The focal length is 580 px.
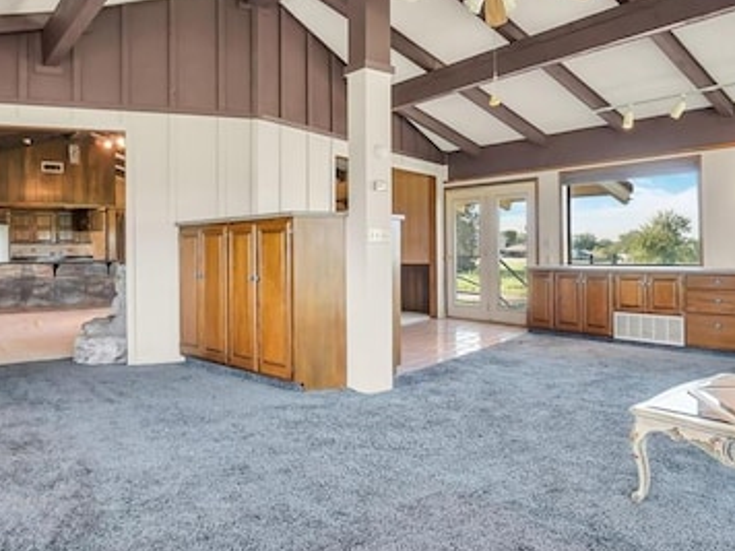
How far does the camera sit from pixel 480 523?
231 centimetres

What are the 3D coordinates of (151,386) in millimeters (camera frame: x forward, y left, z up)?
(4891, 1691, -875)

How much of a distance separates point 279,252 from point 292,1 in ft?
11.3

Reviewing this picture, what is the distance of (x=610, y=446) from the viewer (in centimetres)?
311

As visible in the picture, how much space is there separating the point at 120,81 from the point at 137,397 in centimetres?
316

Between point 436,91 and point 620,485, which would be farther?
point 436,91

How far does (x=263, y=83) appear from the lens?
6.36 m

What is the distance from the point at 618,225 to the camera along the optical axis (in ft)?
25.1

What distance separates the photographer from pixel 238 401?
4333mm

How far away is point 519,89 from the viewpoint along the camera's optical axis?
7.10 metres

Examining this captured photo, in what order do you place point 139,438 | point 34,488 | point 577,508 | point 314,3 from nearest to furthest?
point 577,508 → point 34,488 → point 139,438 → point 314,3

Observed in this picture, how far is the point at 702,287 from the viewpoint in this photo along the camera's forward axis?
6042 millimetres

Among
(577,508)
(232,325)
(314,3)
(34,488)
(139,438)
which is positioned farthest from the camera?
(314,3)

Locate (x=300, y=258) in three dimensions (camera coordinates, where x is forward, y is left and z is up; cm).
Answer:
(449, 49, 13)

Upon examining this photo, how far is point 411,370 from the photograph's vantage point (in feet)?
17.5

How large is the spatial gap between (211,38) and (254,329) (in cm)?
324

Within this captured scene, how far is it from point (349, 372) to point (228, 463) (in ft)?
5.44

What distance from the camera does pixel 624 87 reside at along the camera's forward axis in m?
6.40

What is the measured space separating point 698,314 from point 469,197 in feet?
13.2

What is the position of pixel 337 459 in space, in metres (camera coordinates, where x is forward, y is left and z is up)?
(3.09, 0.14, -0.94)

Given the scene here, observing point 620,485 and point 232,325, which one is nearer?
point 620,485

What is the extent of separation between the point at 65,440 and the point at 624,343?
18.7ft

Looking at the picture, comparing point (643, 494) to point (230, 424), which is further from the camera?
point (230, 424)
